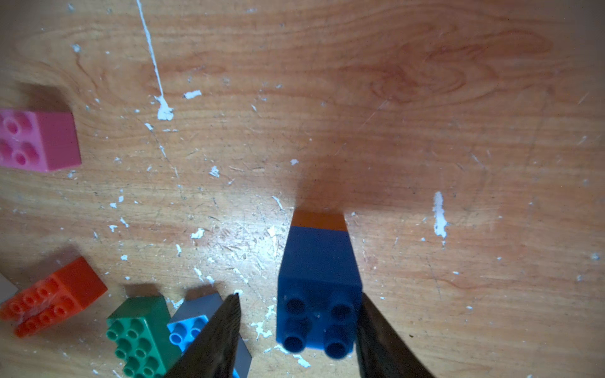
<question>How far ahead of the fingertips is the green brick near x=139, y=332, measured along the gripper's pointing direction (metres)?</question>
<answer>Around 0.025 metres.</answer>
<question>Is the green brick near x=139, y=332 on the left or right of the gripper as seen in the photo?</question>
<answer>Left.</answer>
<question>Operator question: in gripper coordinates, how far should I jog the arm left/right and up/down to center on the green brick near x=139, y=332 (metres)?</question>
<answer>Left by 0.109 metres / down by 0.064 metres.</answer>
